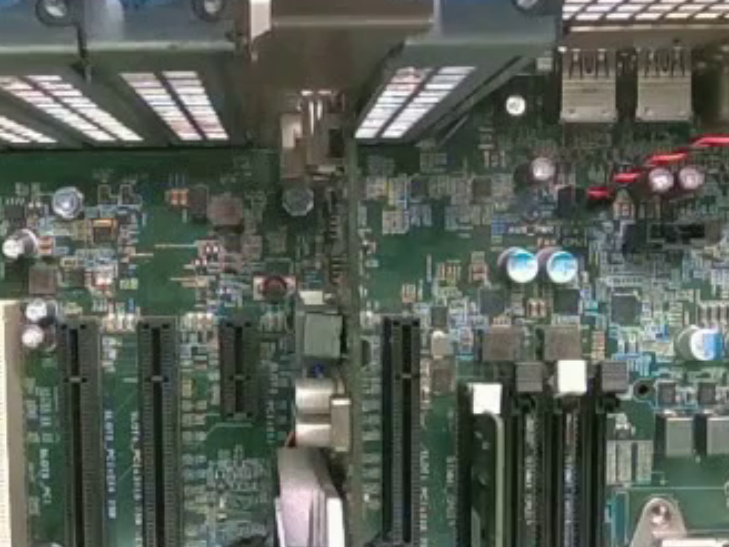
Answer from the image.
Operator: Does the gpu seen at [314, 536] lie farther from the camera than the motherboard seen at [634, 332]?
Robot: nope
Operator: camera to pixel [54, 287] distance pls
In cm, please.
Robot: 21.6 cm from the camera.
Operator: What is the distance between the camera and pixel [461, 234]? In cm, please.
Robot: Roughly 22.6 cm.
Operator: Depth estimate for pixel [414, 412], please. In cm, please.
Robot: The camera is 22.2 cm from pixel [414, 412].
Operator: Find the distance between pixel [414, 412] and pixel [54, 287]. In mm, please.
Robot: 96 mm
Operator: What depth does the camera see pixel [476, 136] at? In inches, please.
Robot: 8.9 in from the camera.
